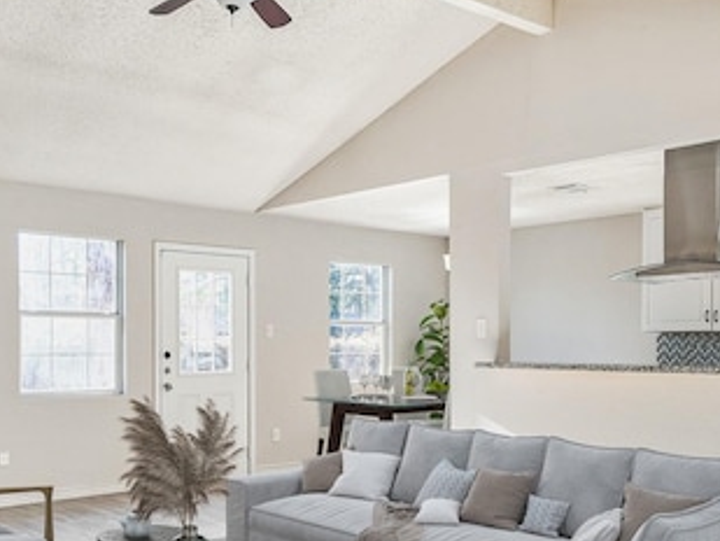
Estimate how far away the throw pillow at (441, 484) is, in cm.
430.5
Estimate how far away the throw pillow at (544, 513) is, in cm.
390.0
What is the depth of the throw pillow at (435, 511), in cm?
409.4
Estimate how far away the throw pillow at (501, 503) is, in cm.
404.7
